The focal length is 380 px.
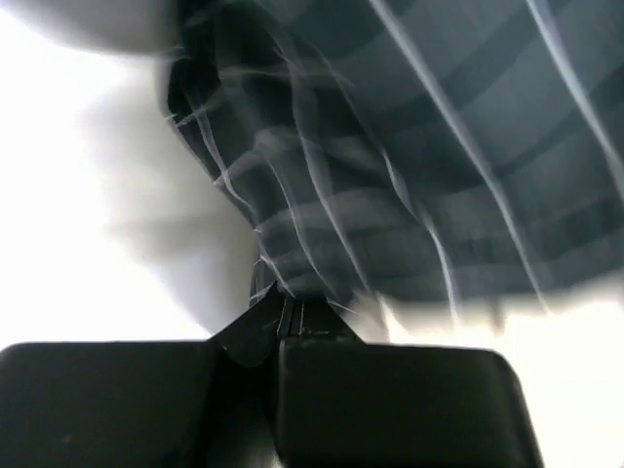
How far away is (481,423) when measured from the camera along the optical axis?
0.03 meters

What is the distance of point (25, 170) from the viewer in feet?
0.48

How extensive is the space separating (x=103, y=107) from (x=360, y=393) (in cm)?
16.6

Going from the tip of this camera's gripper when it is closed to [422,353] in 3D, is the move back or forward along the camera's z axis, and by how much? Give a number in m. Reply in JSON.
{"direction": "back", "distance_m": 0.116}

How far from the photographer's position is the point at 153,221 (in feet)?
0.57

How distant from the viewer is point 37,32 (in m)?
0.14

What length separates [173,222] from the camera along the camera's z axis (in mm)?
178

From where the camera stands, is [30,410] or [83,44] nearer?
[30,410]

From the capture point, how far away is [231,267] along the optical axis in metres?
0.20

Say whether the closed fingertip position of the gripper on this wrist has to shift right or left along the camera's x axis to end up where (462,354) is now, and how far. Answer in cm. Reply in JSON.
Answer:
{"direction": "right", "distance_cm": 1.9}

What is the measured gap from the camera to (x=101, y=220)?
0.16m

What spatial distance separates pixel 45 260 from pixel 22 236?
0.01 meters

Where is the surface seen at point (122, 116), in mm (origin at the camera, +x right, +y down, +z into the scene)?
(-80, -50, 159)

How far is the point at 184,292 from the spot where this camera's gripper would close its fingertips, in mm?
69

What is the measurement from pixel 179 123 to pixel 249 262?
7.7cm

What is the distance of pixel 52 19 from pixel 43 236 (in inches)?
3.22

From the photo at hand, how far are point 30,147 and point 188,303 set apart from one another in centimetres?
9.3

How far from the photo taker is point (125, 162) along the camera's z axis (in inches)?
6.41

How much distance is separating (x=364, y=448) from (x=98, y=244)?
0.17 metres

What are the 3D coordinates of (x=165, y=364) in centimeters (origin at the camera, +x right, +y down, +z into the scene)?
(-1.3, 1.1, 3.3)

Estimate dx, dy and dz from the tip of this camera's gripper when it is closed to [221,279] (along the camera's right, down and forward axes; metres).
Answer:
(-0.041, 0.005, 0.046)

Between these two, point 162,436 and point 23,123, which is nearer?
point 162,436

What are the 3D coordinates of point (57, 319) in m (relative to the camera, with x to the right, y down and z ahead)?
(-0.108, 0.035, 0.159)

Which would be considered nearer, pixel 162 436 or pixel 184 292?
pixel 162 436

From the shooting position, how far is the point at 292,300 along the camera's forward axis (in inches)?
4.32
